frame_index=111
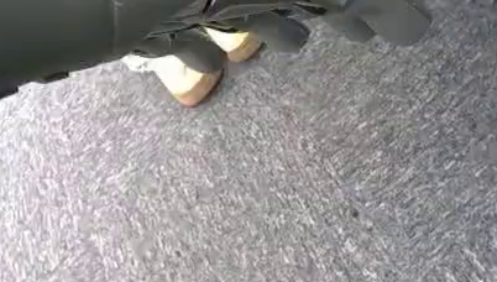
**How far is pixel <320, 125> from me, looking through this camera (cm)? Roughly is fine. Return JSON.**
{"answer_cm": 79}

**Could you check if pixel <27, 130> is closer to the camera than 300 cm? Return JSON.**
{"answer": true}

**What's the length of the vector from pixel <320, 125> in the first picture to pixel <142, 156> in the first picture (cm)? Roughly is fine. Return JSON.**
{"answer_cm": 37}

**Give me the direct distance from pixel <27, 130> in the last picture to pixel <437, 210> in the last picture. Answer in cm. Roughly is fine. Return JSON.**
{"answer_cm": 98}

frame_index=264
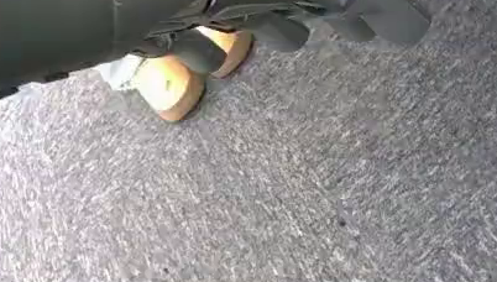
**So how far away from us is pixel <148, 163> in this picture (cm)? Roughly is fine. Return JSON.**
{"answer_cm": 97}

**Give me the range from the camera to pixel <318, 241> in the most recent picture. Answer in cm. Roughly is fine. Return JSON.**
{"answer_cm": 71}

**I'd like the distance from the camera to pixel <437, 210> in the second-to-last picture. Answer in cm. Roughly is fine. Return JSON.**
{"answer_cm": 64}

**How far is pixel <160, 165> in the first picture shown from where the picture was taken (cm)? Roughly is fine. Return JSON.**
{"answer_cm": 96}

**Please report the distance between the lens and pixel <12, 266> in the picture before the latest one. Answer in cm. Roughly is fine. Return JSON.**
{"answer_cm": 108}

